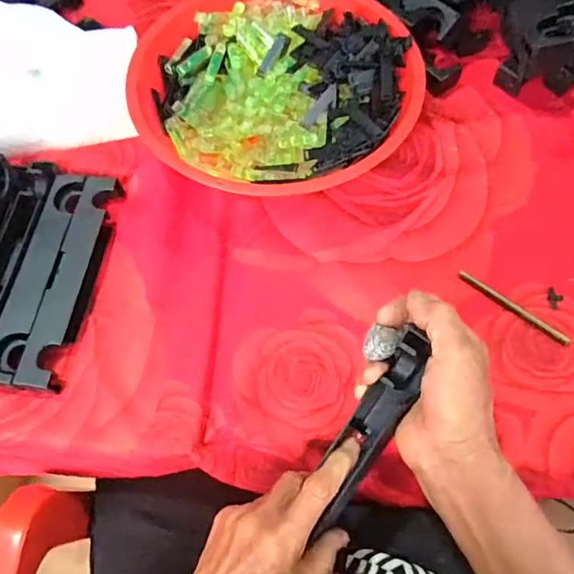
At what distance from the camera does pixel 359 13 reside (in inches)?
19.24

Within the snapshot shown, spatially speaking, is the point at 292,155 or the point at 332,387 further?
the point at 292,155

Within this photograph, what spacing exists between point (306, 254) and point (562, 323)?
0.21m

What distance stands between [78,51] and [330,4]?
24.2 centimetres

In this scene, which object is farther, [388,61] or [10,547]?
[388,61]

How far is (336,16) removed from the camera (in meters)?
0.50

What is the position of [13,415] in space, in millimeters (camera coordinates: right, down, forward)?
(-215, 101, 400)

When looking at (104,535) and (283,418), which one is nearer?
(283,418)

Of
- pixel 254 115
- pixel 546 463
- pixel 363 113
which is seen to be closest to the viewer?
pixel 546 463

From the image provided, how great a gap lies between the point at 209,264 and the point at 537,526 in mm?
298

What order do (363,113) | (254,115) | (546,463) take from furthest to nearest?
1. (254,115)
2. (363,113)
3. (546,463)

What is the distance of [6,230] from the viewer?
0.45 m

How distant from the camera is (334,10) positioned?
496 mm

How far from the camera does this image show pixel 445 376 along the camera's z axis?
0.986 ft

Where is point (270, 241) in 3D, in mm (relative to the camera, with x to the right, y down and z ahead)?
(-15, -40, 451)

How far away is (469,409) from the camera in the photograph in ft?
0.96

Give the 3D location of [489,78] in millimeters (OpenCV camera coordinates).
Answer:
(207, -213, 536)

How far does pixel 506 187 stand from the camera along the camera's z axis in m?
0.48

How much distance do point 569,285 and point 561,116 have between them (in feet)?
0.58

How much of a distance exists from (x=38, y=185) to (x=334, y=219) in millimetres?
278

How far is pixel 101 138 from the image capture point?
0.52 meters

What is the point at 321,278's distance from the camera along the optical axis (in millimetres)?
440

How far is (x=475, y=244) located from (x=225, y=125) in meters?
0.25
